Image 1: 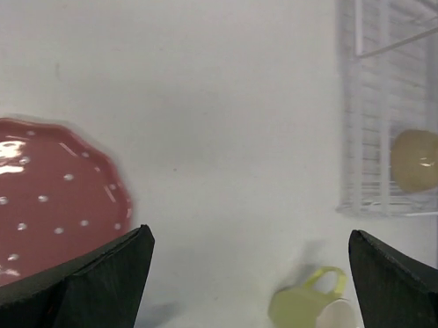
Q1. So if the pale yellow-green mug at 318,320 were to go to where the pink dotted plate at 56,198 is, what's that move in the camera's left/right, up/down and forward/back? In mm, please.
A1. 279 mm left, then 148 mm up, then 65 mm back.

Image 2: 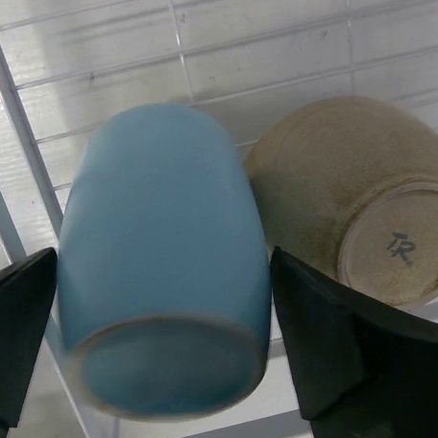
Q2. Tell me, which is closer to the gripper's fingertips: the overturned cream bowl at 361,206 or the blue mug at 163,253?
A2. The blue mug.

